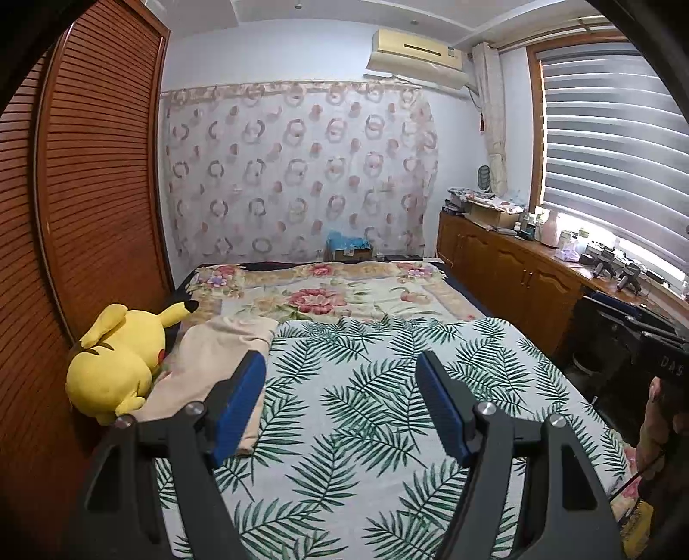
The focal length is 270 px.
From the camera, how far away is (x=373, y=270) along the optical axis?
150.9 centimetres

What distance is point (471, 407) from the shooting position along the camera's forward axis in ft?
0.25

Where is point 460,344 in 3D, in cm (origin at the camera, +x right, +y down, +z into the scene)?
(23.1, 11.3, 47.2)

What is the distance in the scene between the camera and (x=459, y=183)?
2.20m

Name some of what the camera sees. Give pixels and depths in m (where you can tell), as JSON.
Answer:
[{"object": "folded cloth", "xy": [215, 366], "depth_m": 0.355}, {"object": "blinds", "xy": [612, 147]}, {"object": "plush toy", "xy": [119, 362]}]

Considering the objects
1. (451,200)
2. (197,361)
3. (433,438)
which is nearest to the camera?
(433,438)

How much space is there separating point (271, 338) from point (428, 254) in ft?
7.30

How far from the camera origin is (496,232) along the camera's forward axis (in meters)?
1.61

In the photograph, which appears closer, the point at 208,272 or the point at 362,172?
the point at 208,272

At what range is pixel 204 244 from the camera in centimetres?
199.0

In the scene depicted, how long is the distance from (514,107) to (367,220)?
66.91 inches

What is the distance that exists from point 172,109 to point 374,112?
5.514 ft

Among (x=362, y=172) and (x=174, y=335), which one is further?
(x=362, y=172)

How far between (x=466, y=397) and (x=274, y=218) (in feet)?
6.96

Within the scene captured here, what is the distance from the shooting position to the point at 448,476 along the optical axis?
23.7 cm

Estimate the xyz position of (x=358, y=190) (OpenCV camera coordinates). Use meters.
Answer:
(0.129, -0.788, 2.083)

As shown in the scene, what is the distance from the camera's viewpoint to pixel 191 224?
189.9 centimetres

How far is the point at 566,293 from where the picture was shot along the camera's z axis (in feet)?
3.39
